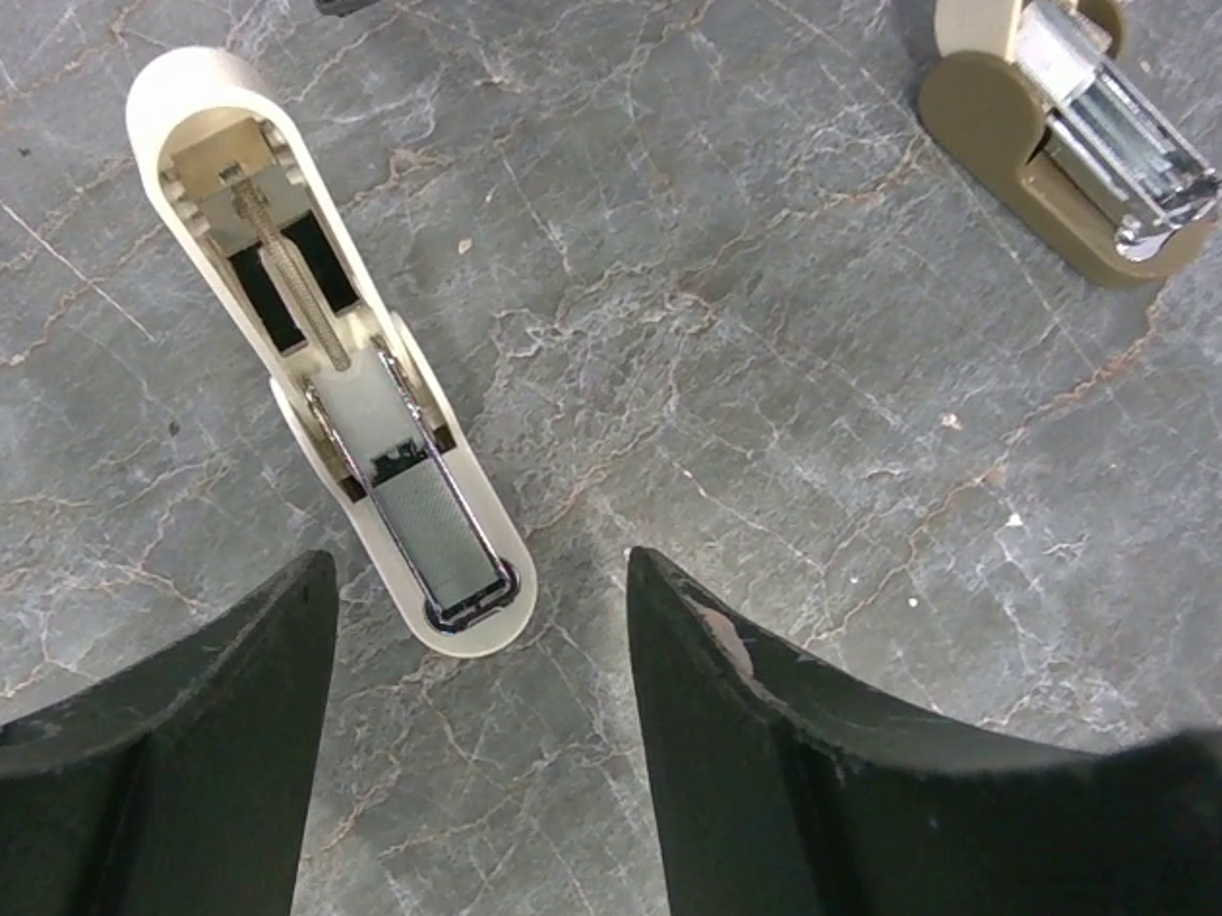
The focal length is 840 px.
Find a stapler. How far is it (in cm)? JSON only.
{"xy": [239, 198], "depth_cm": 11.8}
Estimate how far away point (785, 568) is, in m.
0.171
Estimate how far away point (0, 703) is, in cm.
16.5
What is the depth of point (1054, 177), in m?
0.171
